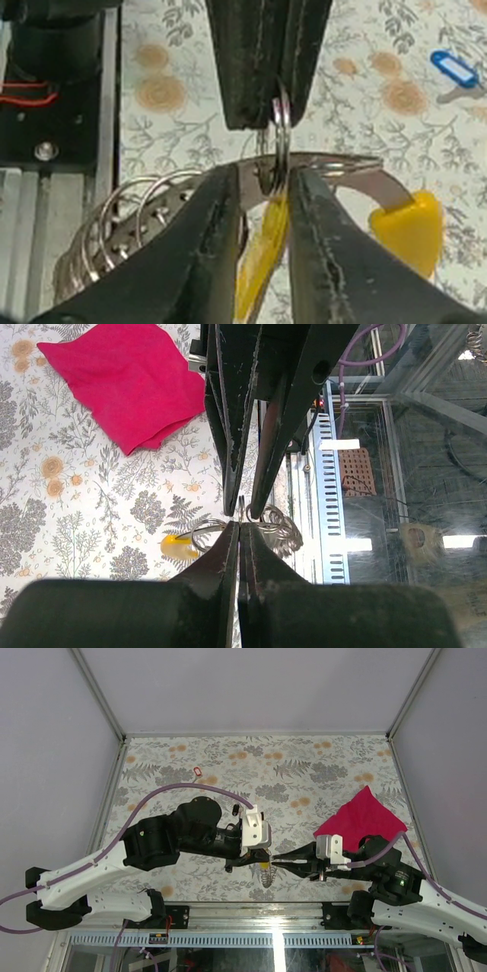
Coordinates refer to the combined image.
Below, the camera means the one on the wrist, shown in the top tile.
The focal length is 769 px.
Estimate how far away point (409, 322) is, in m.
0.075
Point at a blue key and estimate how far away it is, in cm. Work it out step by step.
Position in the image: (452, 71)
Endpoints: (435, 51), (477, 86)
Apparent span = √((477 − 435)² + (86 − 51)²) = 55 px
Physical span ≈ 4.8 cm
Distance = focal length × physical span / apparent span = 769 × 4.8 / 55 = 67.1 cm
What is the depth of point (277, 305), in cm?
48.6
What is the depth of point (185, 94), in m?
0.594
